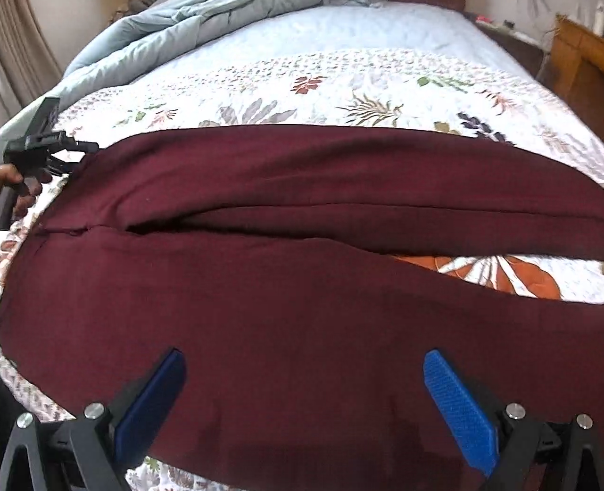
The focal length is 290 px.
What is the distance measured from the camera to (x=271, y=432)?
15.5cm

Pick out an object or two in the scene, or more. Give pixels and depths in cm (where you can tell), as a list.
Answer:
- white quilted floral bedspread [398, 84]: 40.7 cm
- rumpled grey-blue duvet [219, 13]

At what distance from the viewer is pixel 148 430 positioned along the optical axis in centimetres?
6.9

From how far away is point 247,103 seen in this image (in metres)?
0.436

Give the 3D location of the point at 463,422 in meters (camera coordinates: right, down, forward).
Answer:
(0.053, 0.056, 0.070)

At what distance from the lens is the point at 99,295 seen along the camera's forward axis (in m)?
0.220

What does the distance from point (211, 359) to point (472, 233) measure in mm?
233

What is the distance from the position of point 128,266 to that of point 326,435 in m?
0.214

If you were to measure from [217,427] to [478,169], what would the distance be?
33.1 cm

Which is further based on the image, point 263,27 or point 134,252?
point 263,27

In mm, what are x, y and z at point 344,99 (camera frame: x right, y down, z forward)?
(61, -214, 382)

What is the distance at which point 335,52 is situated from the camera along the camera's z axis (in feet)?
1.827

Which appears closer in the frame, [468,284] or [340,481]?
[340,481]

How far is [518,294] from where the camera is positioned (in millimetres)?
180

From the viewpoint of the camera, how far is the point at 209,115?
43.6cm

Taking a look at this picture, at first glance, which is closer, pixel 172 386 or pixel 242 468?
pixel 172 386

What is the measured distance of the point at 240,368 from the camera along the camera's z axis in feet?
0.587

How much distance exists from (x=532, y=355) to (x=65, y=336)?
0.408 meters
